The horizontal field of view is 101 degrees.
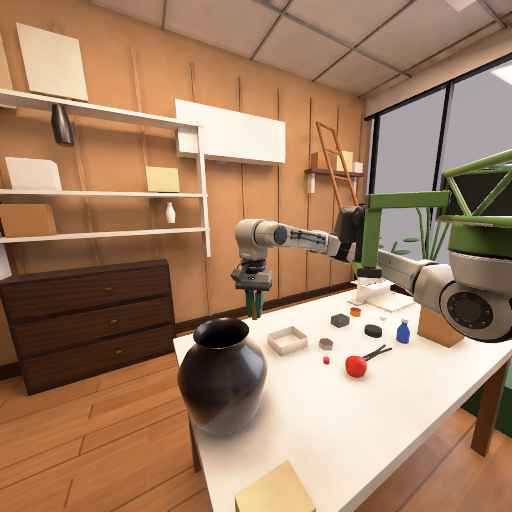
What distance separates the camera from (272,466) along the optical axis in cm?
52.5

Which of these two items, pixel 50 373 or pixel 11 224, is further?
pixel 50 373

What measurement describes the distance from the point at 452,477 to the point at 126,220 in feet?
9.868

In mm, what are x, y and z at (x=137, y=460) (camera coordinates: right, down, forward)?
(-695, 1199, 1228)

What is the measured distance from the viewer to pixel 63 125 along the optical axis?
5.249ft

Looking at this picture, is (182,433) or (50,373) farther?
(50,373)

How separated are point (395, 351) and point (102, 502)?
63.67 inches

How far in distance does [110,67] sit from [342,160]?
2671 millimetres

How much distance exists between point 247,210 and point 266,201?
0.313 metres

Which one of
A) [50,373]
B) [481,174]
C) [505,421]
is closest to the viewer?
[481,174]

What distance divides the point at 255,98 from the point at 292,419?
10.116 feet

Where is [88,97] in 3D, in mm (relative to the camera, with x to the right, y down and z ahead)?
(-1485, -1405, 1857)

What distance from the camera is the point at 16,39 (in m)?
1.614

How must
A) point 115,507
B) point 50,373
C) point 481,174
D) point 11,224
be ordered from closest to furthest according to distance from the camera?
point 481,174 < point 115,507 < point 11,224 < point 50,373

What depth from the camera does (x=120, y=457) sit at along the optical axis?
4.085ft

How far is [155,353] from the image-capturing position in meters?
2.101

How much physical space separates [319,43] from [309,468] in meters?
3.346

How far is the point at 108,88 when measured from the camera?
1.909 metres

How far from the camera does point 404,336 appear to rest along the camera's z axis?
0.984 meters

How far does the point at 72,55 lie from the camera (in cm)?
173.3

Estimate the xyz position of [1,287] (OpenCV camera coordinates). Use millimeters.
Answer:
(-1841, 228, 1515)

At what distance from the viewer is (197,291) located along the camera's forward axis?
260.9cm

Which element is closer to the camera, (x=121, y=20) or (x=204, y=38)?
(x=121, y=20)
